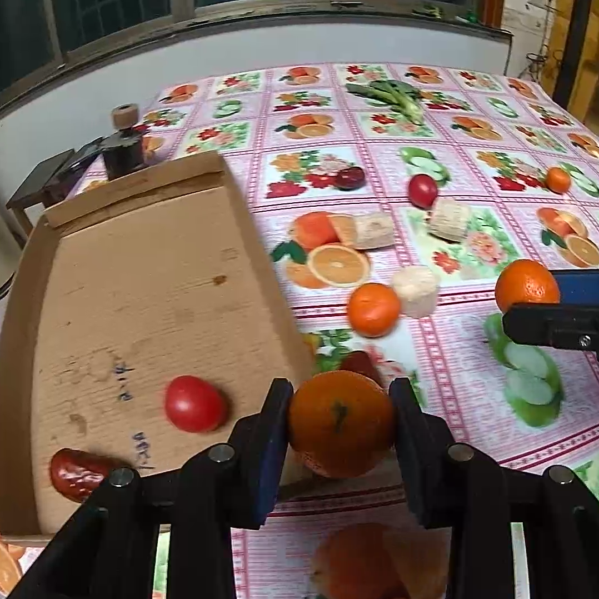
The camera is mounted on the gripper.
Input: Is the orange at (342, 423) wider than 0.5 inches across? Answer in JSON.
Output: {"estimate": true}
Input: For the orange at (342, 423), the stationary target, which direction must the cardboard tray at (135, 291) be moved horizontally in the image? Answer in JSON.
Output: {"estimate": "right"}
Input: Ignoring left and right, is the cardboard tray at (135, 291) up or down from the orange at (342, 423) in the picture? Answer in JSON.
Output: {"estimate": "up"}
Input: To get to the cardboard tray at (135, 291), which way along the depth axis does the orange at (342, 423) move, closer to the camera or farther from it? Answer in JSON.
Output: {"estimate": "farther"}
